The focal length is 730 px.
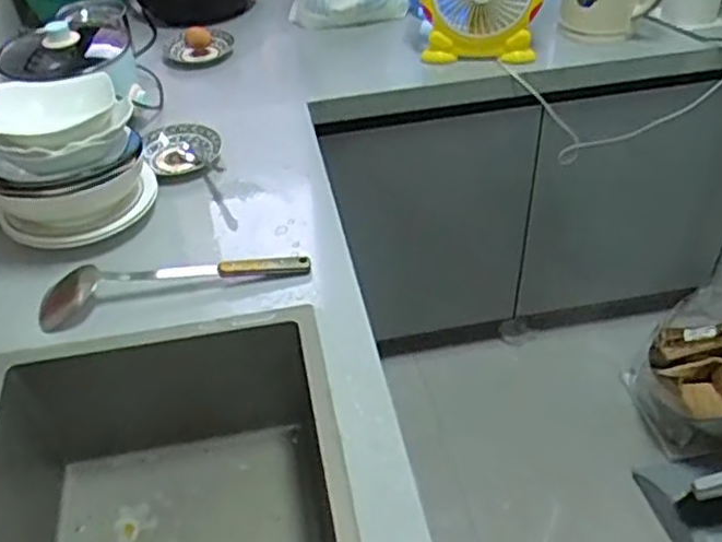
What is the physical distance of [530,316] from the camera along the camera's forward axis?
6.699 ft

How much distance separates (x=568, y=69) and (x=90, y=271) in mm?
1073

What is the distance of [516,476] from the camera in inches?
71.17

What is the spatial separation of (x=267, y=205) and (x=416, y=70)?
0.731 metres

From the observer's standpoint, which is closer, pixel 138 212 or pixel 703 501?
pixel 138 212

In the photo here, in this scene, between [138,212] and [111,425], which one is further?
[138,212]

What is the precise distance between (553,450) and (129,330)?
4.071 ft

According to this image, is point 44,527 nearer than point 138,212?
Yes

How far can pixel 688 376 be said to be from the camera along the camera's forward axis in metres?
1.612

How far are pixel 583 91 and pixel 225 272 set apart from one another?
3.169ft

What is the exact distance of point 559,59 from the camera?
1.557m

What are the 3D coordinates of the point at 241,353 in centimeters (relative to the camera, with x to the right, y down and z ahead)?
(-16.1, 11.1, 97.6)

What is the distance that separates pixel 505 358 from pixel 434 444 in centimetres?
30.2

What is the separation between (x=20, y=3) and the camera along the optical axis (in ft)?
5.643

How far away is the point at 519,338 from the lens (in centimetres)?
203.9

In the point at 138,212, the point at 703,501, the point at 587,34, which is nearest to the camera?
the point at 138,212

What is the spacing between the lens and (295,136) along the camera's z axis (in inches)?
66.82

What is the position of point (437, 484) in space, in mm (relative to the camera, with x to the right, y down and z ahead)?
(184, 517, 1760)

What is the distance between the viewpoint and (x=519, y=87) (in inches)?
59.34

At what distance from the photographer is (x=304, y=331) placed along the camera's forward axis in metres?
0.929

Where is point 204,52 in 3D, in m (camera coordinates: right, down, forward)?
(-0.343, -0.478, 1.583)

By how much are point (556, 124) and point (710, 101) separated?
350 mm

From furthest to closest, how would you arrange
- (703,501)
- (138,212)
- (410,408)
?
(410,408) → (703,501) → (138,212)
